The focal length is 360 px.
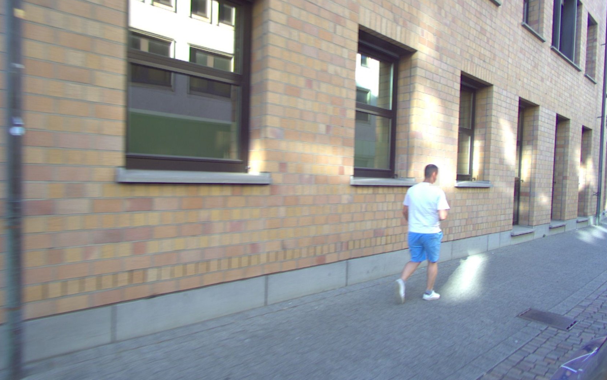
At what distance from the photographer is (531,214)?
10.2m

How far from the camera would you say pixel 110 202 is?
9.68 feet

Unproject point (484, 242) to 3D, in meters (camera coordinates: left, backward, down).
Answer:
(-3.82, -7.93, 1.06)

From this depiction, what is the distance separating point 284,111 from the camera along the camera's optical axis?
417cm

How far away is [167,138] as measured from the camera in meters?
3.69

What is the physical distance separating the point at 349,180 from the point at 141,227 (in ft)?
9.15

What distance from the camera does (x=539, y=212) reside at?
10.3m

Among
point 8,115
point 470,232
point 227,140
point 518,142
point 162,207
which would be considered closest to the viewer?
point 8,115

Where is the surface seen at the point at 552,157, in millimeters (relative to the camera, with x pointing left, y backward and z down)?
(-7050, -10675, -890)

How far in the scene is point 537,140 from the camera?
1005cm

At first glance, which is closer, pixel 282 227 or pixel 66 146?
pixel 66 146

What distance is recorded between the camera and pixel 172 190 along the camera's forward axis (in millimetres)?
3294

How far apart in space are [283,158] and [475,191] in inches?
198

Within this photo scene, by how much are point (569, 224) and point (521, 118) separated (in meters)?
4.34

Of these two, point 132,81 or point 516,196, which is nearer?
point 132,81

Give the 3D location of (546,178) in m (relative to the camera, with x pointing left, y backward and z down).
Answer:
(-6.73, -10.46, -0.31)

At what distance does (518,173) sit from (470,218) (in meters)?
4.01

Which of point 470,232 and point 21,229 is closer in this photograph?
point 21,229

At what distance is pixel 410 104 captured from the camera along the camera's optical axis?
6072mm

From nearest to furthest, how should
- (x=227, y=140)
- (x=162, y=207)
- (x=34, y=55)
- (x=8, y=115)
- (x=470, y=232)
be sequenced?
(x=8, y=115) → (x=34, y=55) → (x=162, y=207) → (x=227, y=140) → (x=470, y=232)

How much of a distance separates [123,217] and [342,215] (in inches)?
110

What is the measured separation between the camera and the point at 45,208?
8.67 ft

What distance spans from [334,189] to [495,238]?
17.5 ft
